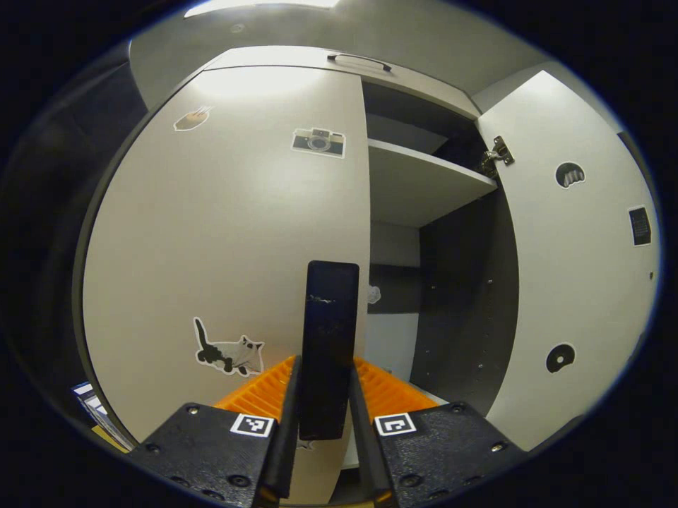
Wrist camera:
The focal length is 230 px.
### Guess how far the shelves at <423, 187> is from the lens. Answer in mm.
I'd say 341mm.

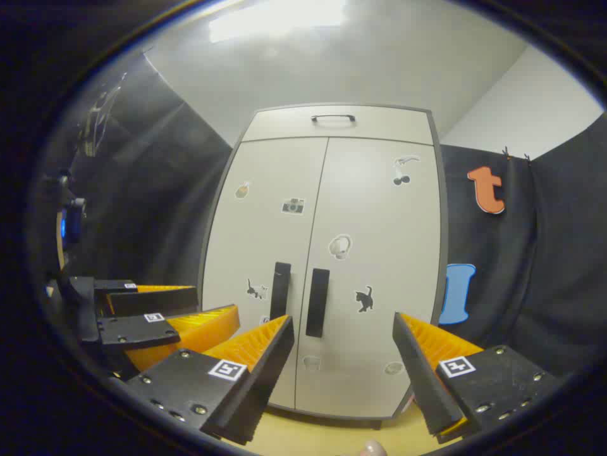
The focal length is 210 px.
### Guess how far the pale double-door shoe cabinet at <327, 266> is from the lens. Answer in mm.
I'd say 374mm.

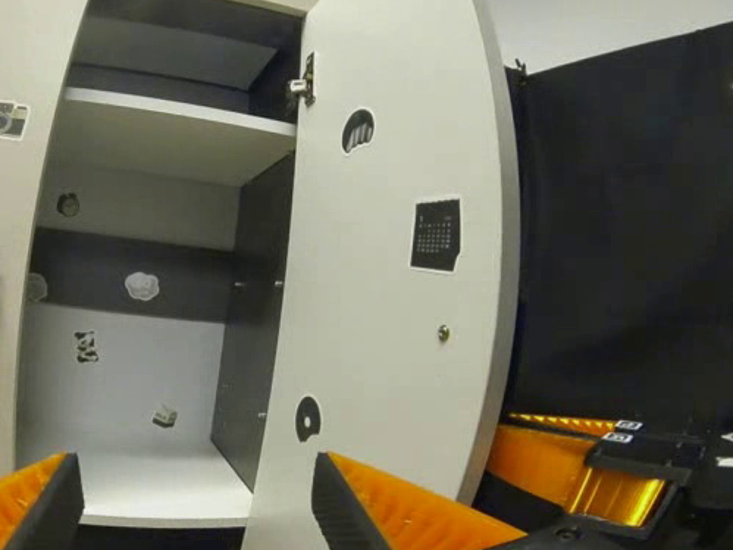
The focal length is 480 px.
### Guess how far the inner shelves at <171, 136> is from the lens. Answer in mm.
I'd say 459mm.

